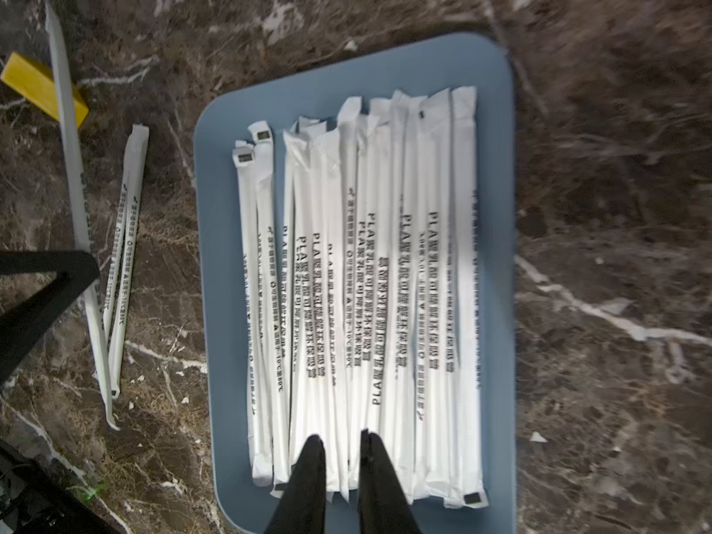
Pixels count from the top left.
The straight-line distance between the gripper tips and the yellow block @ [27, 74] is 372 mm.
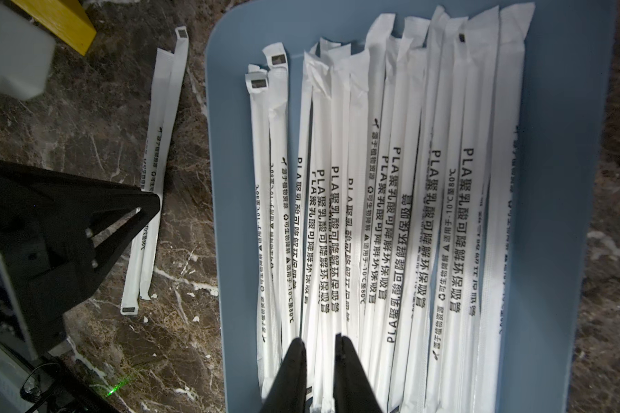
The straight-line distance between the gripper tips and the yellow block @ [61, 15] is 335 mm.
